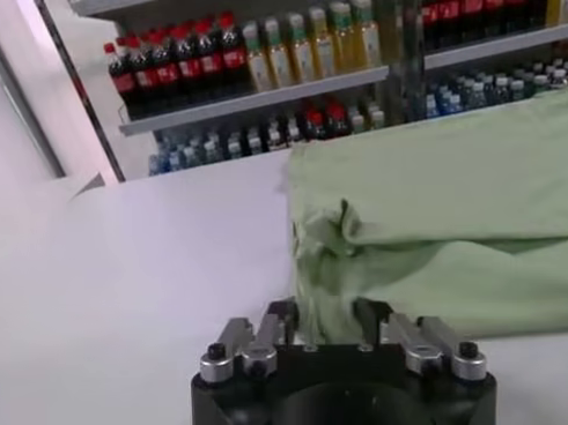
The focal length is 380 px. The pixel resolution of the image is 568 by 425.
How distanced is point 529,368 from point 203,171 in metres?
0.409

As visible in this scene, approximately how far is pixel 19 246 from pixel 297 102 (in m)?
1.187

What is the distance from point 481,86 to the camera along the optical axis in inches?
48.97

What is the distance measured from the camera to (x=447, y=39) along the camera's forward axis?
1203mm

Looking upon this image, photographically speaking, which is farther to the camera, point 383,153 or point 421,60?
point 421,60

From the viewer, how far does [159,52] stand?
120.8cm

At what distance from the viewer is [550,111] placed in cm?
41.9

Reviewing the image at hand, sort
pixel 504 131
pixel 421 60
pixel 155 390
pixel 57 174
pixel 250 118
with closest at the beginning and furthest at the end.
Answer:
pixel 155 390
pixel 504 131
pixel 421 60
pixel 250 118
pixel 57 174

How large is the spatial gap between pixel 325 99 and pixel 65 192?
1.093m

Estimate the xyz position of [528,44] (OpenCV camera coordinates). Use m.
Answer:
(0.779, -0.536, 1.168)

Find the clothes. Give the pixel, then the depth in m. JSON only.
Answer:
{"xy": [492, 207], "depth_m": 0.281}

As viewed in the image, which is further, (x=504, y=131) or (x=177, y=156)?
(x=177, y=156)

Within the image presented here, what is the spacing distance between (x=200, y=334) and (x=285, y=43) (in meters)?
1.153

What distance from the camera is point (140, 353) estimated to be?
0.239 m

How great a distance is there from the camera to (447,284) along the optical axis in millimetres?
223

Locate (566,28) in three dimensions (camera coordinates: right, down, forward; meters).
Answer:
(0.888, -0.580, 1.145)

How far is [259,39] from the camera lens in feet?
3.985

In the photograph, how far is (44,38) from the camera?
1.806 meters
